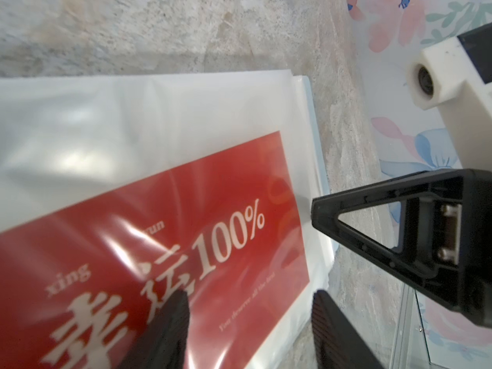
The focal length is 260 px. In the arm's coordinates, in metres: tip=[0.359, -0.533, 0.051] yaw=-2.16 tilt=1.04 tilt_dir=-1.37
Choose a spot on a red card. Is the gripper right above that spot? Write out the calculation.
Red card: pixel (100, 264)
Spot straight below the gripper: (213, 288)
Error right in the image ≈ -0.045 m
Error up in the image ≈ 0.015 m
Image right, in the arm's axes = (cos(yaw), sin(yaw)) = (cos(-2.16), sin(-2.16)) = (-0.556, -0.831)
Image up, in the arm's axes = (-sin(yaw), cos(yaw)) = (0.831, -0.556)
Move = error right × image right + error up × image up = -0.045 × (-0.556, -0.831) + 0.015 × (0.831, -0.556) = (0.037, 0.029) m
Goal = tip + move = (0.359, -0.533) + (0.037, 0.029) = (0.396, -0.504) m
Distance to move = √(0.037² + 0.029²) = 0.047 m
Lined up (within 0.02 m)? 0.047 ≥ 0.02, so no
